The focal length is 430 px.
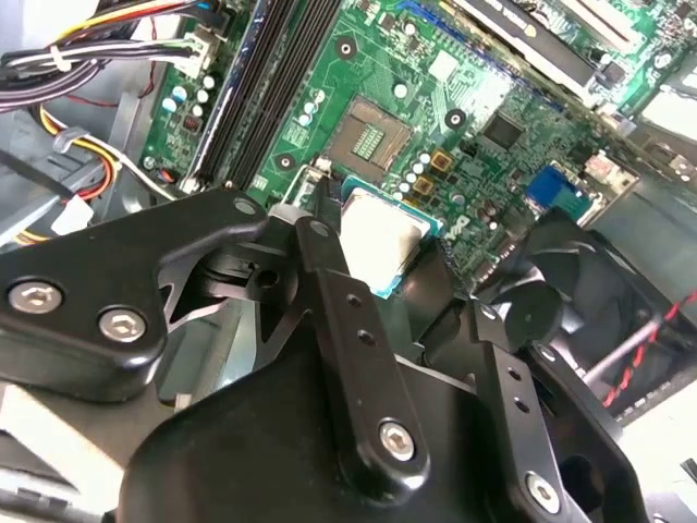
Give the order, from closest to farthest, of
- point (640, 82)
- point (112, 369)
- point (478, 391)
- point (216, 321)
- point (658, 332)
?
point (112, 369)
point (478, 391)
point (658, 332)
point (640, 82)
point (216, 321)

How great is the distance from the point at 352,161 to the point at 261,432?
22.4cm

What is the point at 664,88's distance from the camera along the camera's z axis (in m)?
0.244

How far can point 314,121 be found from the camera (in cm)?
25.8

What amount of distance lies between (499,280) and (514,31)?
0.444ft

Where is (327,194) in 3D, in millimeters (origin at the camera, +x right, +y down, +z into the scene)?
(-7, -21, 139)

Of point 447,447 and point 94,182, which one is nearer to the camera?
point 447,447

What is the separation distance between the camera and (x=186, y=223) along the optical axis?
90 mm

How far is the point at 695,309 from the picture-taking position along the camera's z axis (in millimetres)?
163

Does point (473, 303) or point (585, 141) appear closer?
point (473, 303)

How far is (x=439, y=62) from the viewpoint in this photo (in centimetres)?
23.9

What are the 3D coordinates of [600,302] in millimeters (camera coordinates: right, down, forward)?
(110, 19, 185)

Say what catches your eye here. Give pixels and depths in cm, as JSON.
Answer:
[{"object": "bare socket", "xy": [373, 136], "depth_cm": 26.0}, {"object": "cpu", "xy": [381, 236], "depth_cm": 15.2}]

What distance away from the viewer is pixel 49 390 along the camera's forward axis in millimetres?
60

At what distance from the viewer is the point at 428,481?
0.219 feet

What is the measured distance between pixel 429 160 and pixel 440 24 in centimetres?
7.5

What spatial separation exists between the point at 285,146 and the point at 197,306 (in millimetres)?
184

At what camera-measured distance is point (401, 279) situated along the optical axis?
164mm
